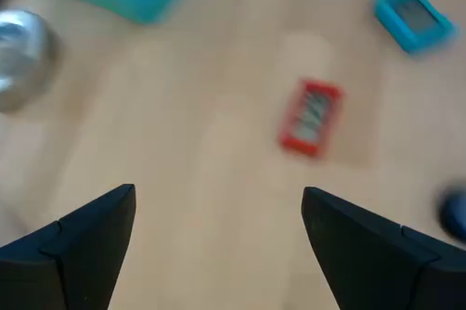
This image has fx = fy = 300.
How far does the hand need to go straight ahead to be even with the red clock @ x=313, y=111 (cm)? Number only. 15.2
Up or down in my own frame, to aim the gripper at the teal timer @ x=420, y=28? up
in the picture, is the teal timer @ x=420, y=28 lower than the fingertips no
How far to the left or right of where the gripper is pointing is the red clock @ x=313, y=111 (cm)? right by 9.4
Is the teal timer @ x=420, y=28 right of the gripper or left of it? right
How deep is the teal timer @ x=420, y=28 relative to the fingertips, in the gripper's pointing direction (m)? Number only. 0.177
